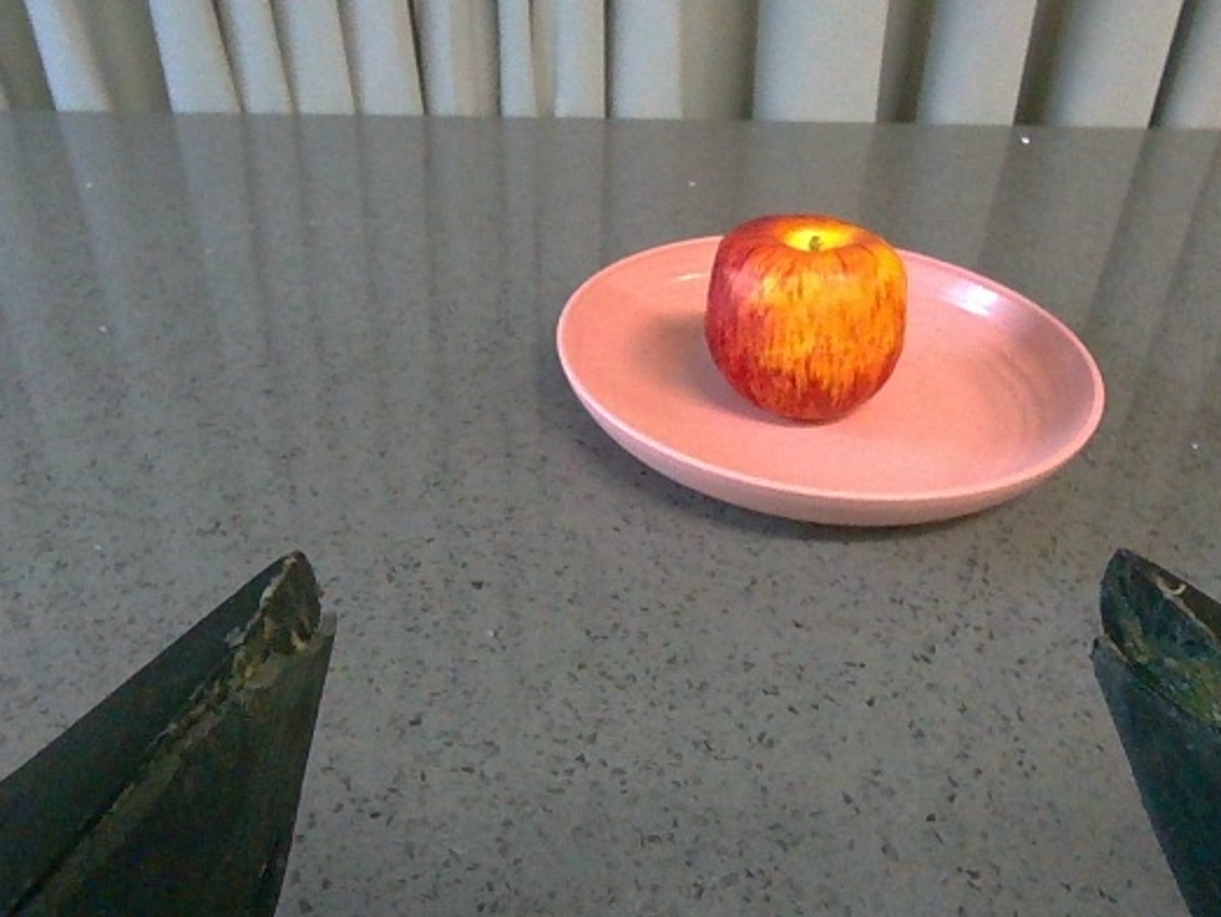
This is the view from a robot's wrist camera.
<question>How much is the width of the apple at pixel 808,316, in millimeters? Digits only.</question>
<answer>67</answer>
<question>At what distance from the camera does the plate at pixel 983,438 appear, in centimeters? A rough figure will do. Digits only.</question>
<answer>33</answer>
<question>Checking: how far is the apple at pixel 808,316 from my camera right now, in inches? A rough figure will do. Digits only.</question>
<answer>12</answer>
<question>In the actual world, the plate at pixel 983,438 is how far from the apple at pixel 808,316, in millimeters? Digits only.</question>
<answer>85</answer>
